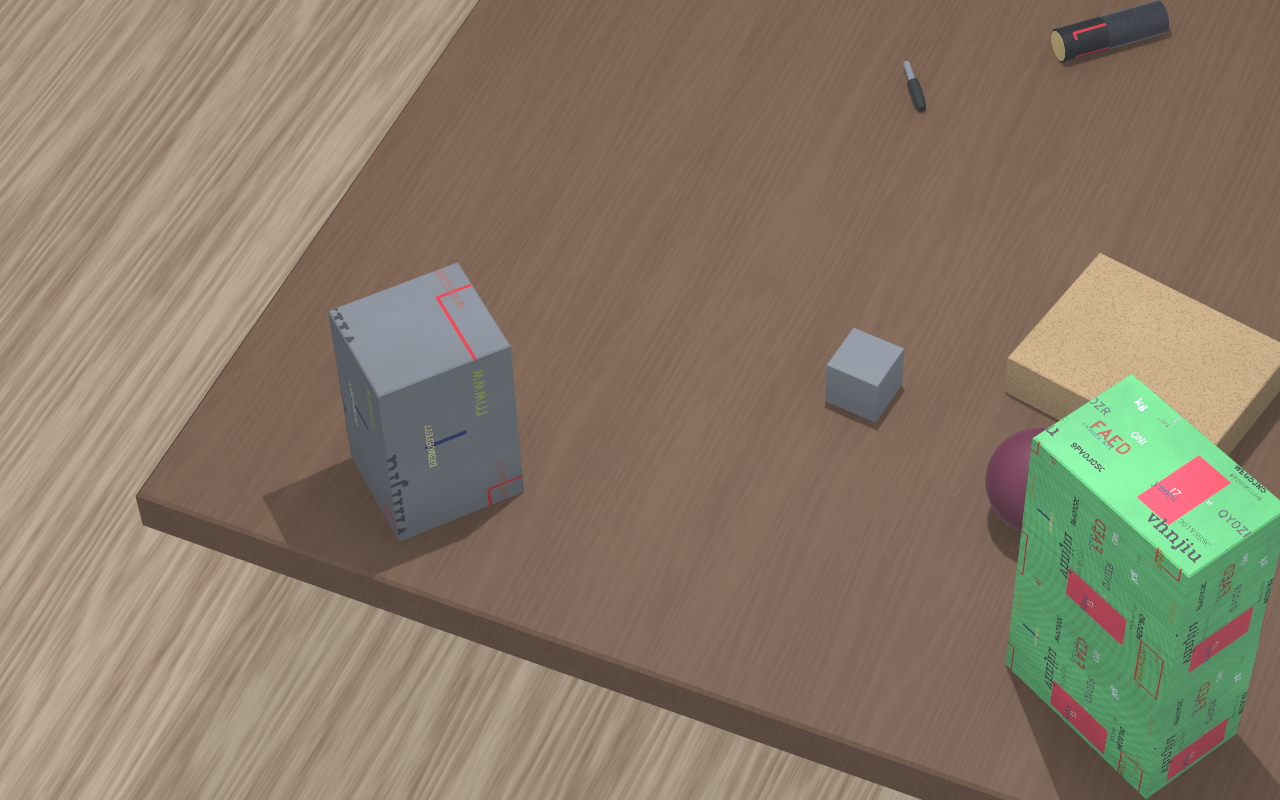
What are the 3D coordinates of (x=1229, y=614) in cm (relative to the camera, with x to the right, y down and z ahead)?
(27.5, 10.0, 137.8)

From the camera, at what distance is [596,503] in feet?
5.22

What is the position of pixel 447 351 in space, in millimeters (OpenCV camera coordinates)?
(-98, -25, 1503)

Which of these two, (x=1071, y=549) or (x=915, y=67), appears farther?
(x=915, y=67)

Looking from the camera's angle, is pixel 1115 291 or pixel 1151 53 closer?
pixel 1115 291

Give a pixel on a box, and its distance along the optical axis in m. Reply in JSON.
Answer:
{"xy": [1141, 583], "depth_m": 1.358}

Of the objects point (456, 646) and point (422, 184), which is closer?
point (422, 184)

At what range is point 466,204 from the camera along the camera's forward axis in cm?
173.7

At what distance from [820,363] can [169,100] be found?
1.40m

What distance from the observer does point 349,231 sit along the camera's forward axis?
5.662 feet

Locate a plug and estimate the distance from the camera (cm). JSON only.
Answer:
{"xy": [915, 88], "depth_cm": 177.9}

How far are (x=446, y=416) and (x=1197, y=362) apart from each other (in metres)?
0.41

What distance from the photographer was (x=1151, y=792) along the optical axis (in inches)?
57.49

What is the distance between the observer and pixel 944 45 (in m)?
1.81

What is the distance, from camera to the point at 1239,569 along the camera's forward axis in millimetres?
1352

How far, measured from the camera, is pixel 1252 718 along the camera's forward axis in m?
1.49

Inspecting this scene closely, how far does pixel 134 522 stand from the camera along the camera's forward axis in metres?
2.57

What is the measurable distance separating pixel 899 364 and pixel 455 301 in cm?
25.7

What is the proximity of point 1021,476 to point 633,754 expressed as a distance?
0.93 m
